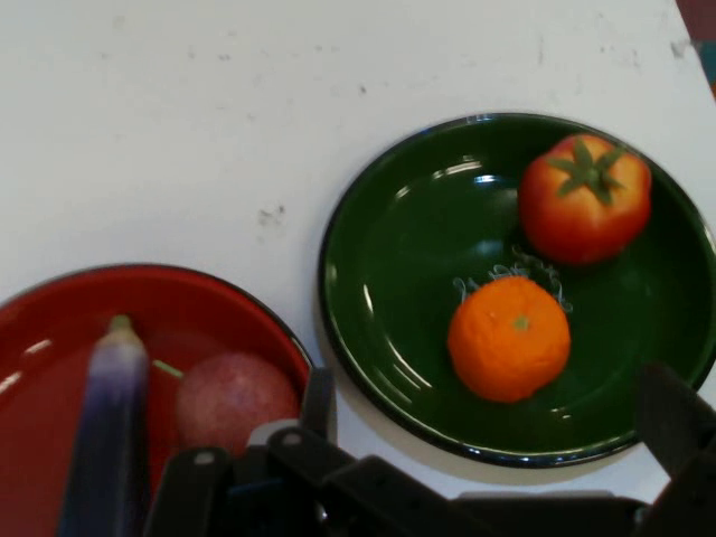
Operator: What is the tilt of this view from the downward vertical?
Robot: 28°
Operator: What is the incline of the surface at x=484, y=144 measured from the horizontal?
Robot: 62°
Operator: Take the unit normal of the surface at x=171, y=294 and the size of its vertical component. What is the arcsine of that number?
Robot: 34°
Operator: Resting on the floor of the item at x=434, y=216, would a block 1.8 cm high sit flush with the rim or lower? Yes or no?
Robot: yes
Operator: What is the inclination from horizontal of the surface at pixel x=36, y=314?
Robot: 64°
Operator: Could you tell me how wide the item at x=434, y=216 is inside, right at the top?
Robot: 20.9 cm
